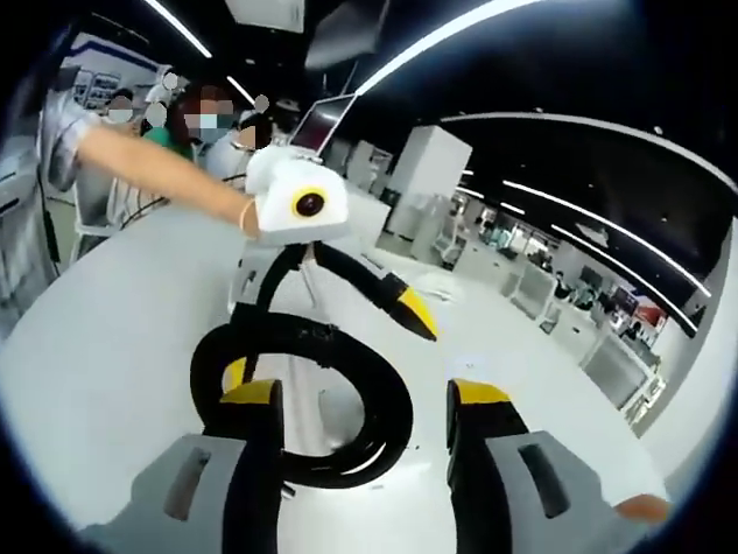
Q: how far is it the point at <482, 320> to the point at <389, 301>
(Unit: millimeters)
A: Just about 451 mm.
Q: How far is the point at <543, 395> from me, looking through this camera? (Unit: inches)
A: The depth is 13.4 in.
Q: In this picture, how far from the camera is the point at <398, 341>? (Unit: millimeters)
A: Looks like 348 mm.
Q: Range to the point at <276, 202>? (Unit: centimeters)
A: Roughly 17.4 cm.
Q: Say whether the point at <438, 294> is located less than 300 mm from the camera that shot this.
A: no
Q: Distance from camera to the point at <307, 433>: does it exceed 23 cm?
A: no
